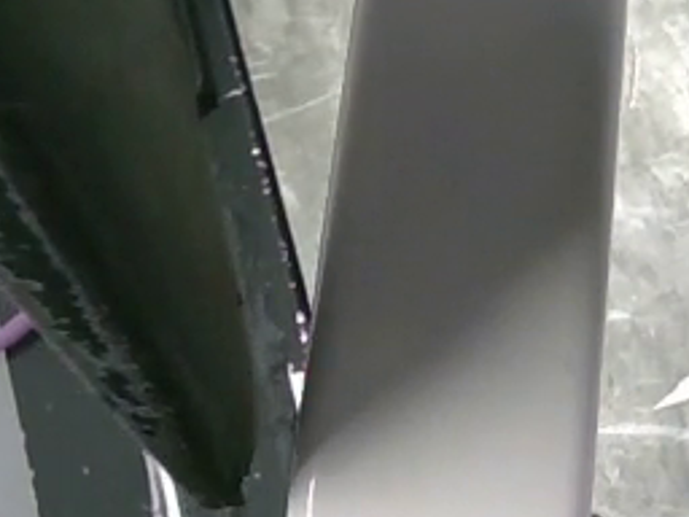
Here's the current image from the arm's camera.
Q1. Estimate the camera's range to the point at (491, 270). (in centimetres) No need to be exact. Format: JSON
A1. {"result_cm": 10}

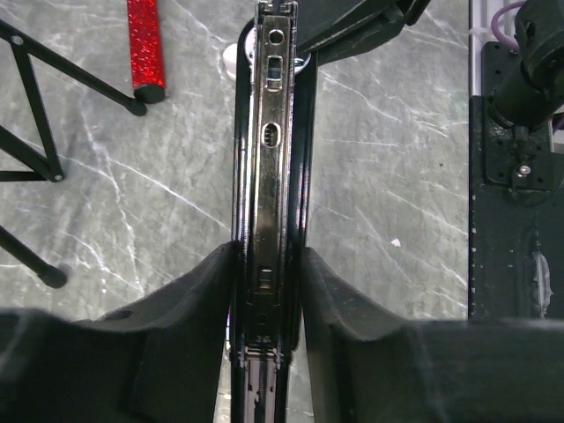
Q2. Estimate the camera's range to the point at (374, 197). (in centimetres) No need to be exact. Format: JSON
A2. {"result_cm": 38}

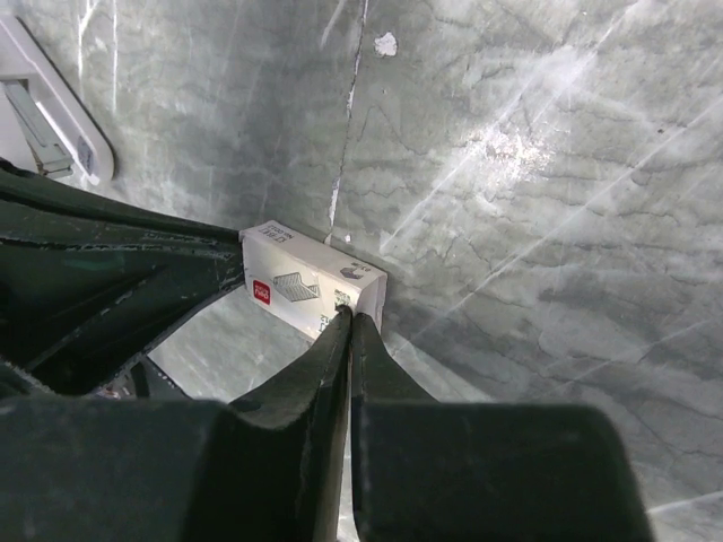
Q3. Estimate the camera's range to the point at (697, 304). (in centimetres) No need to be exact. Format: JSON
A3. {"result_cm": 10}

